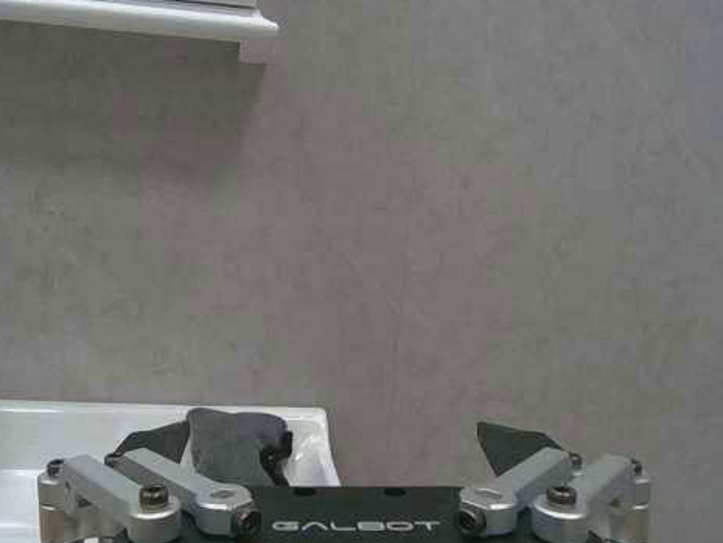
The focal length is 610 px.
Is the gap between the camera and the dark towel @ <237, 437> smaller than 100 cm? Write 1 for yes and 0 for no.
1
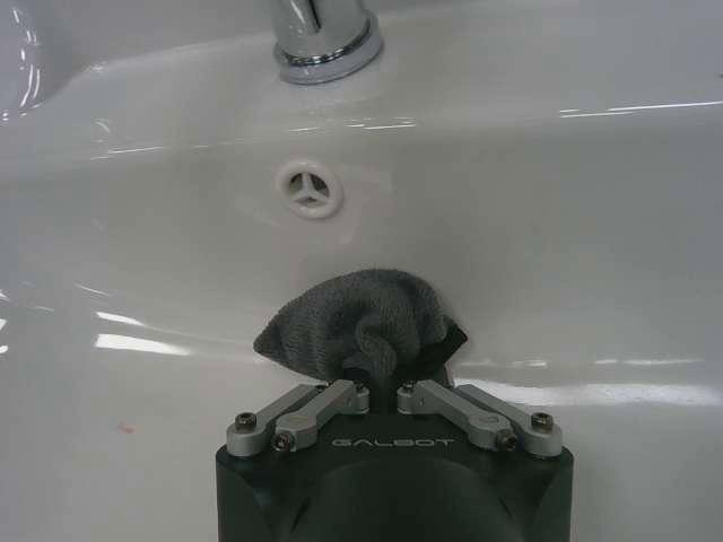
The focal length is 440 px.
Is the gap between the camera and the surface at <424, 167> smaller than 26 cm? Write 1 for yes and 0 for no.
1
